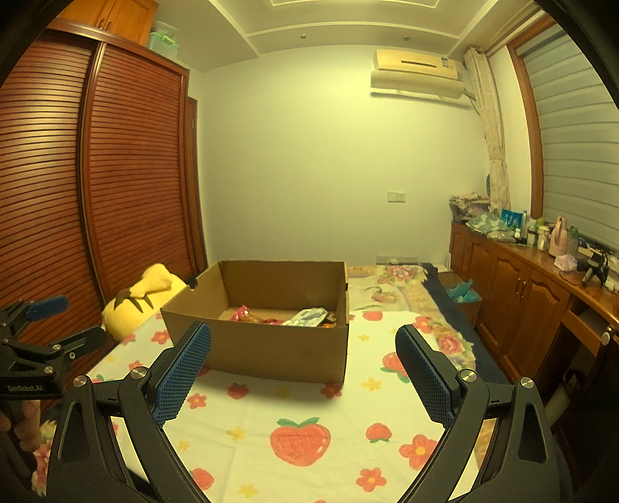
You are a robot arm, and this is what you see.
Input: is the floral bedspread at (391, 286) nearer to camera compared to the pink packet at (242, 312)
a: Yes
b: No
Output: b
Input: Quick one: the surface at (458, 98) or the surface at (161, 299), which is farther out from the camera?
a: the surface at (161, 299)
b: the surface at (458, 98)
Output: b
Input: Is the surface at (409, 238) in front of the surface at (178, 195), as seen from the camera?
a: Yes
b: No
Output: b
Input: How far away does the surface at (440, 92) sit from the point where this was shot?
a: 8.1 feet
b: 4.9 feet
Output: b
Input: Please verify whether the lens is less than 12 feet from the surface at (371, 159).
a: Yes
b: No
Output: a
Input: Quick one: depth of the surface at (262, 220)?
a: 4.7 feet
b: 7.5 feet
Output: b
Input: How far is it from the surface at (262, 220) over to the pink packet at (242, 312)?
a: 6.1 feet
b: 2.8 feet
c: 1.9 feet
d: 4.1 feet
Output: a
